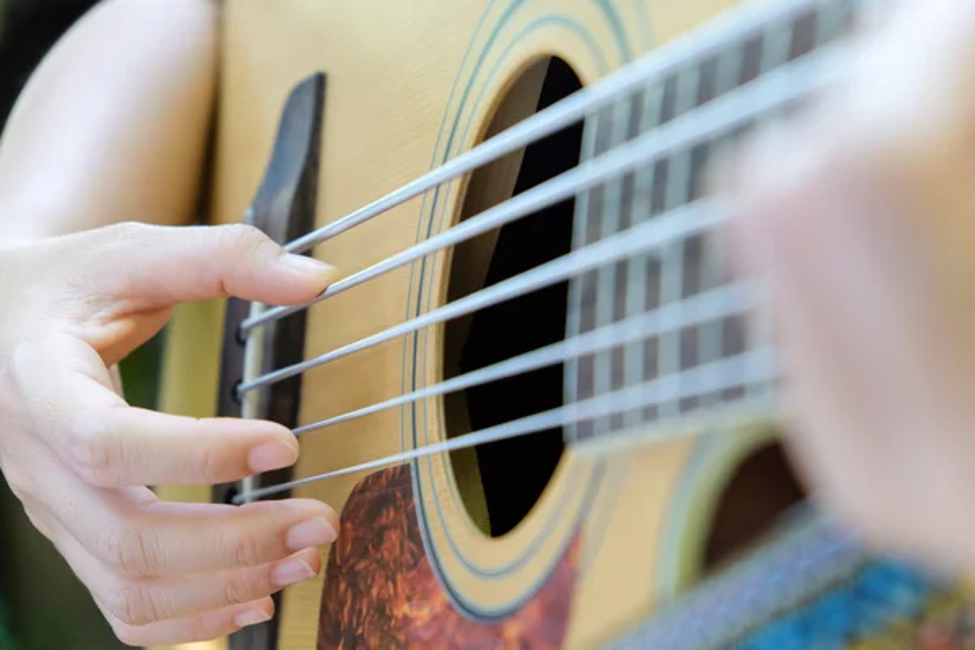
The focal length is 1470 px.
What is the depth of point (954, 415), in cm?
19.5
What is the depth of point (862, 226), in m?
0.195
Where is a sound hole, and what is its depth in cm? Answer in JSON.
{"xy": [515, 319], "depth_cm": 35.7}
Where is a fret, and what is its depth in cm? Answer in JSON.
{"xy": [676, 247], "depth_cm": 23.0}
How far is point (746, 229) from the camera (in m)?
0.202
